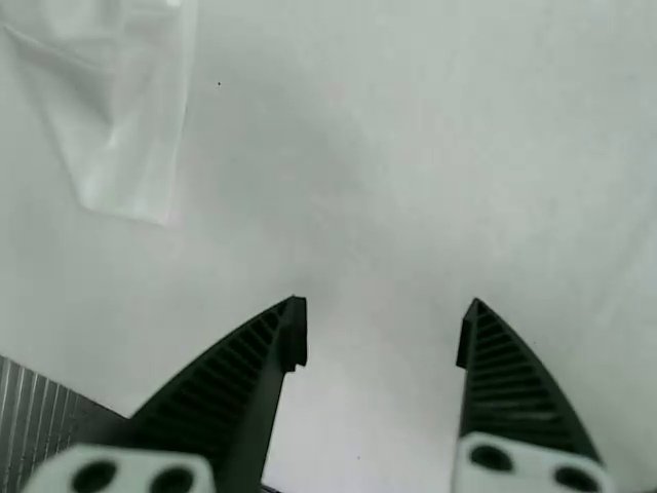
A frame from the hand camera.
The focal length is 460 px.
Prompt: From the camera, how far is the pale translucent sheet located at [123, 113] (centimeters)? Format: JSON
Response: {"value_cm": 20}

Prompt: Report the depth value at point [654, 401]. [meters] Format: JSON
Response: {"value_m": 0.18}

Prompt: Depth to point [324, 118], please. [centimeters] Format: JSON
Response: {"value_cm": 18}

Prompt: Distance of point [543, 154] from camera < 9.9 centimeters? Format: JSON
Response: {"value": false}

